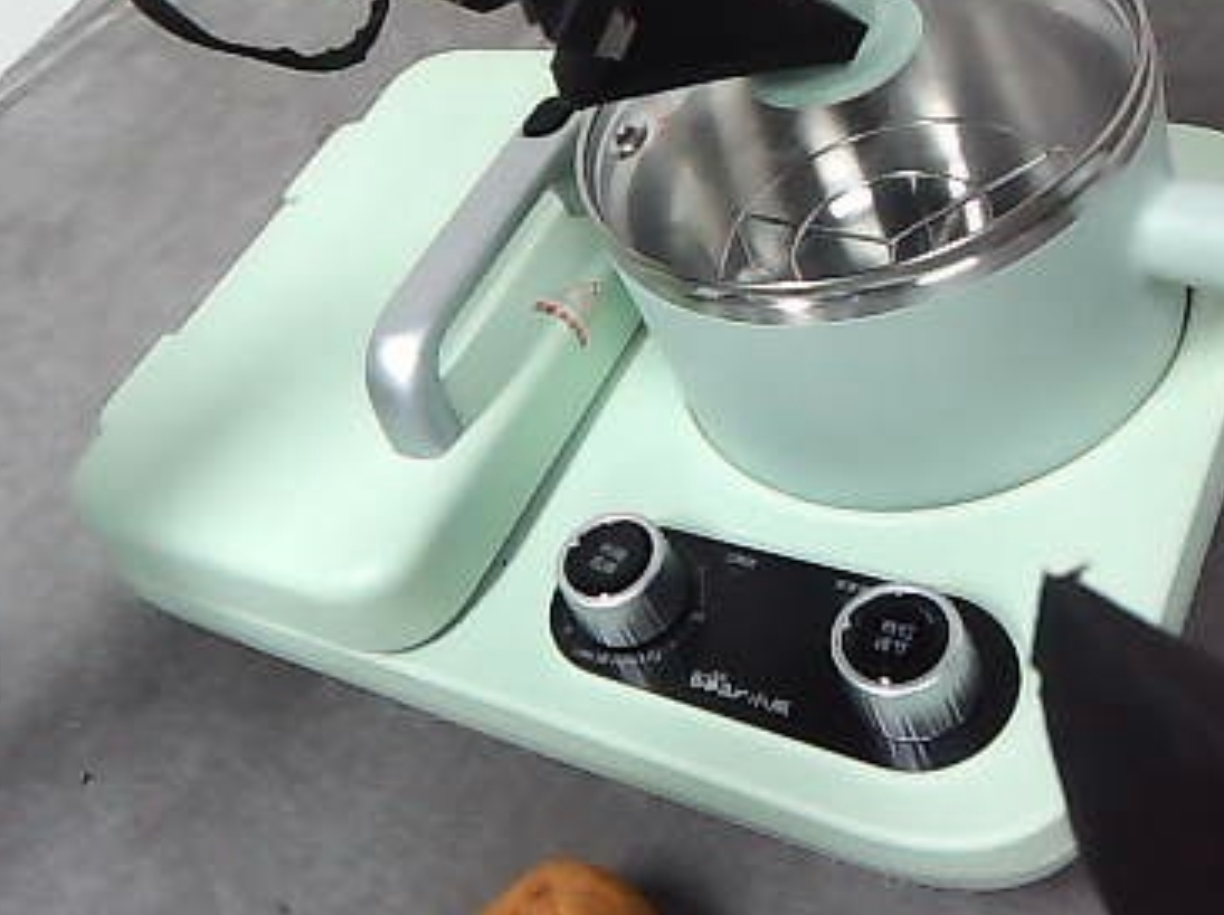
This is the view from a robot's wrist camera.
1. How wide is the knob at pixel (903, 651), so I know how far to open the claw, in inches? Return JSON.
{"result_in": 1.2}
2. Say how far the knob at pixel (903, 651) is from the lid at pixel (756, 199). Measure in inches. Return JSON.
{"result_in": 5.8}
